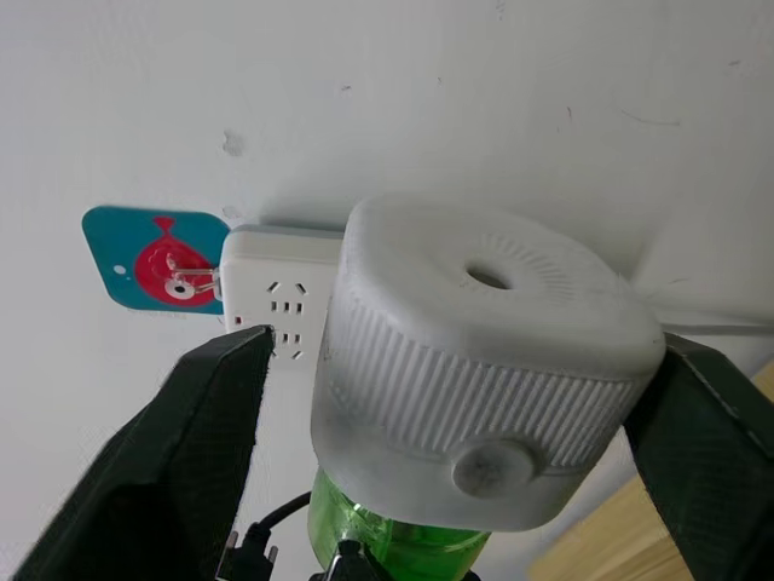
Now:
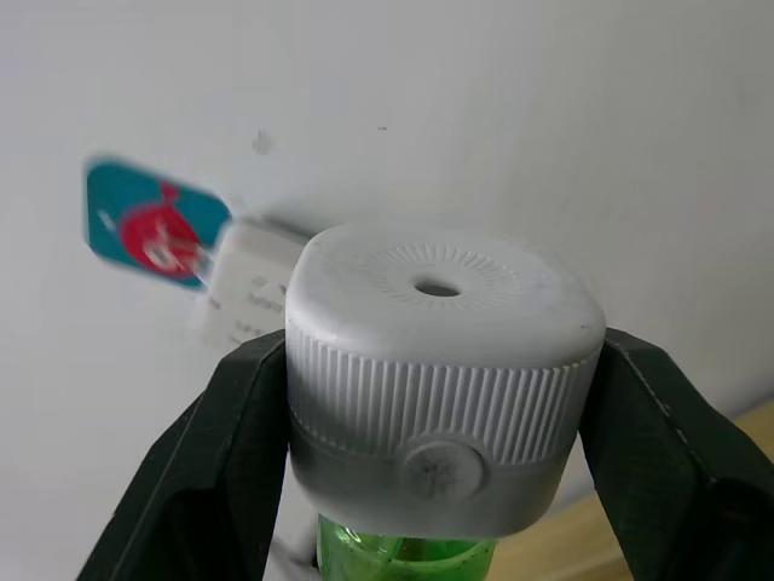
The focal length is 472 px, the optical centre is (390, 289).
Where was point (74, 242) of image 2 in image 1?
[97, 298]
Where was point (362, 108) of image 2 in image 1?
[318, 77]
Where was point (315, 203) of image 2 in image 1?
[305, 192]
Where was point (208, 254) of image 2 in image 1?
[216, 272]
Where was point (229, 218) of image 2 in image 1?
[229, 232]
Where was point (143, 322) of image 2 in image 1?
hidden
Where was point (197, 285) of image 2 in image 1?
[221, 308]
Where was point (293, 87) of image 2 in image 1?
[244, 78]
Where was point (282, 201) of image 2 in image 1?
[273, 199]
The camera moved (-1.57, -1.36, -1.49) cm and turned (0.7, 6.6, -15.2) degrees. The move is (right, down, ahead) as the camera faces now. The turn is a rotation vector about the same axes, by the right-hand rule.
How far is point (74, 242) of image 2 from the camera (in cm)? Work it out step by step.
Same point in image 1: (97, 298)
Lens distortion: small
With the camera's turn undone = (97, 298) rotated by (-0.7, -6.6, 15.2) degrees = (24, 214)
Shift in x = 24 − 74 = -50 px
Pixels from centre = 24 − 390 = -366 px
Depth = (focal length × move right − pixels from centre × move ahead) ÷ shift = (472 × (-1.57) − (-366) × (-1.49)) ÷ (-50) = (-741.04 − 545.34) ÷ (-50) = -1286.38 ÷ (-50) = 25.7 cm
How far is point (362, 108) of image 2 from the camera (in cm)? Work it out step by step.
Same point in image 1: (318, 77)
Lens distortion: small
With the camera's turn undone = (318, 77) rotated by (-0.7, -6.6, 15.2) degrees = (321, 61)
Shift in y = 61 − 108 = -47 px
Pixels from centre = 61 − 289 = -228 px
Depth = (focal length × move down − pixels from centre × move ahead) ÷ shift = (472 × (-1.36) − (-228) × (-1.49)) ÷ (-47) = (-641.92 − 339.72) ÷ (-47) = -981.64 ÷ (-47) = 20.9 cm
